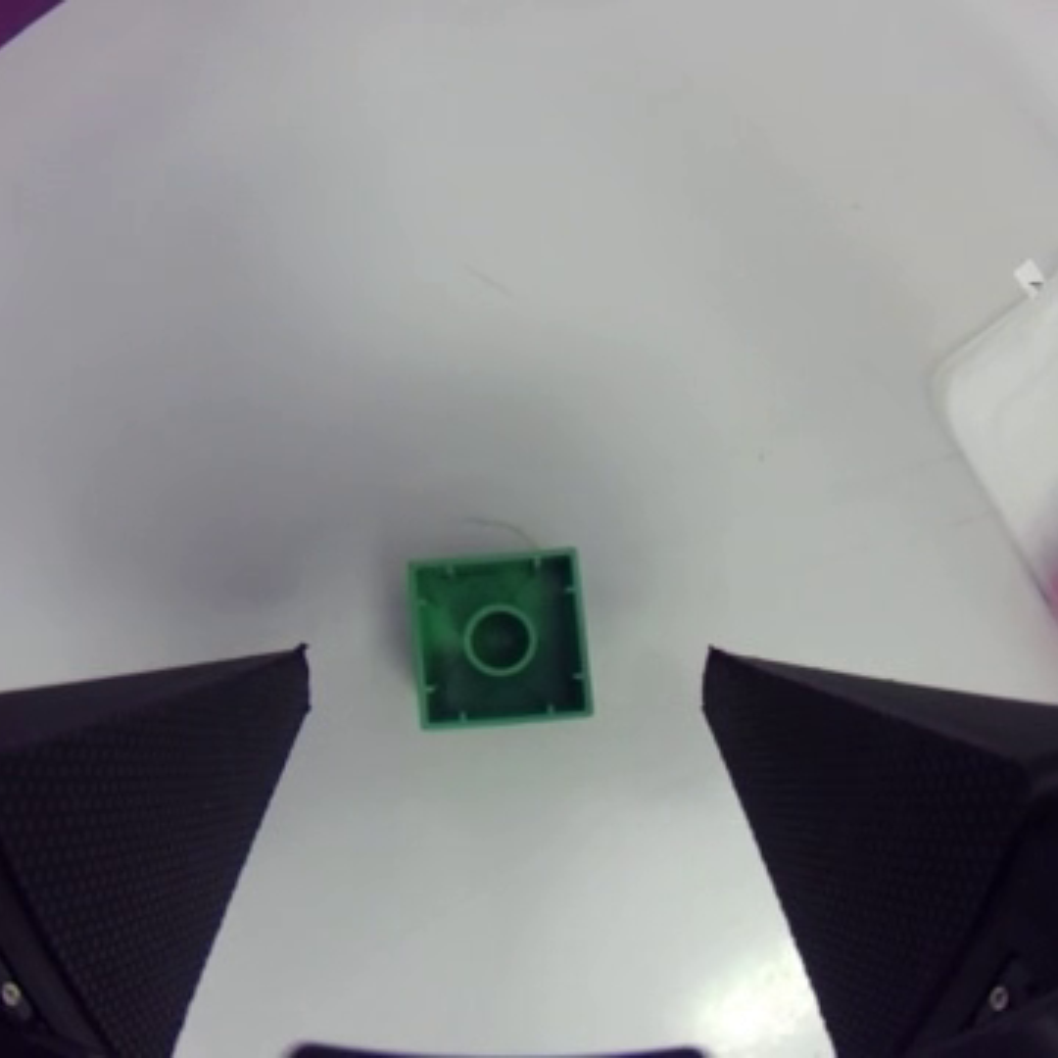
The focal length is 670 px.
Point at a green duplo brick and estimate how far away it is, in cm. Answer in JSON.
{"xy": [498, 621], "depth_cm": 12.5}
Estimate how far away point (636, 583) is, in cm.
14.3
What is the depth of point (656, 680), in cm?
13.9
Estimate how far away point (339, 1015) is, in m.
0.120
